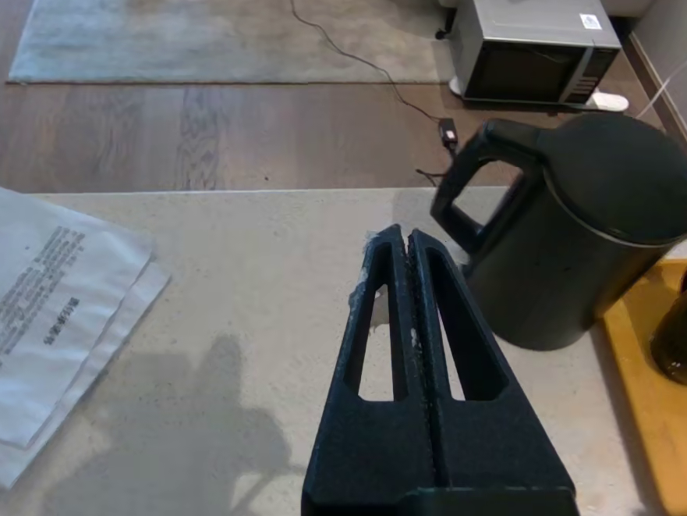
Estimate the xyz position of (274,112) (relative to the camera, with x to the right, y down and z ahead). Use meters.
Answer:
(-0.245, -0.515, 1.795)

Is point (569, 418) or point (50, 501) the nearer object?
point (50, 501)

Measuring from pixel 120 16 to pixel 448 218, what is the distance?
6.683 feet

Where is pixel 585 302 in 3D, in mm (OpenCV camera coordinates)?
(200, 37, 409)

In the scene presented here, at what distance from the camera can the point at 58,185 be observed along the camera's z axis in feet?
5.146

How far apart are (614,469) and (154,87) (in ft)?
6.070

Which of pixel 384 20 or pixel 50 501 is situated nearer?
pixel 50 501

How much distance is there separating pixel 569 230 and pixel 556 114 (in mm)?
1682

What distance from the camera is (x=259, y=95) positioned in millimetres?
1835

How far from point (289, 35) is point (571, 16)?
3.396 feet

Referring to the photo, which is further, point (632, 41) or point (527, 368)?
point (632, 41)

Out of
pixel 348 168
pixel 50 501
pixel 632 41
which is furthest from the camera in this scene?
pixel 632 41

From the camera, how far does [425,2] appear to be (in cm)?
214.7

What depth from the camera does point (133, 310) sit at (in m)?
0.477

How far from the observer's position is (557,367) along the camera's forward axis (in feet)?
1.573

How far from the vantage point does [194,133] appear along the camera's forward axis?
1728mm

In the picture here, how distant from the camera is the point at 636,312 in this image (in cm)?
50.5

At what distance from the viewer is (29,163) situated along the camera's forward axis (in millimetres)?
1616

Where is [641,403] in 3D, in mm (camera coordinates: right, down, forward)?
(268, 131, 440)

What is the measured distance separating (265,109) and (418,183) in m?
0.608

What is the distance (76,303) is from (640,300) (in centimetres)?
56.0

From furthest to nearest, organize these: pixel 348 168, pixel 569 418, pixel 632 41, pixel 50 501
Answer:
pixel 632 41, pixel 348 168, pixel 569 418, pixel 50 501

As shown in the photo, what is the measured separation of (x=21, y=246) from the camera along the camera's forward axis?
500 millimetres
